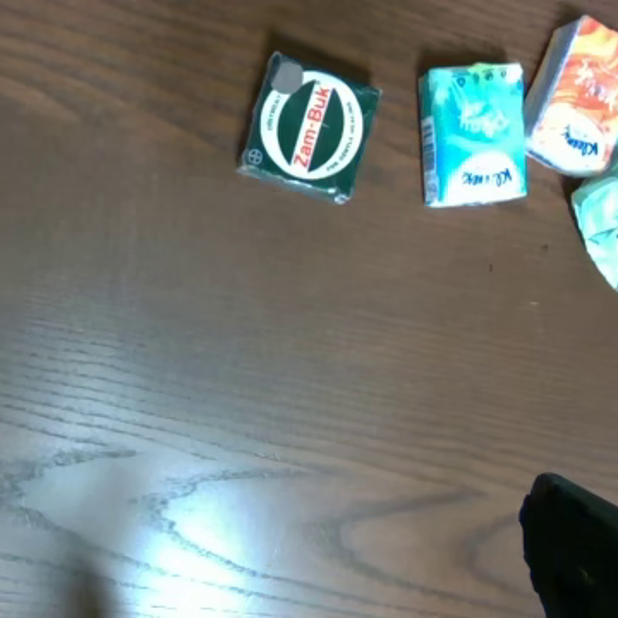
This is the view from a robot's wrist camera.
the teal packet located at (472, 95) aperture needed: 54 mm
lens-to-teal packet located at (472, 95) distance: 300 mm
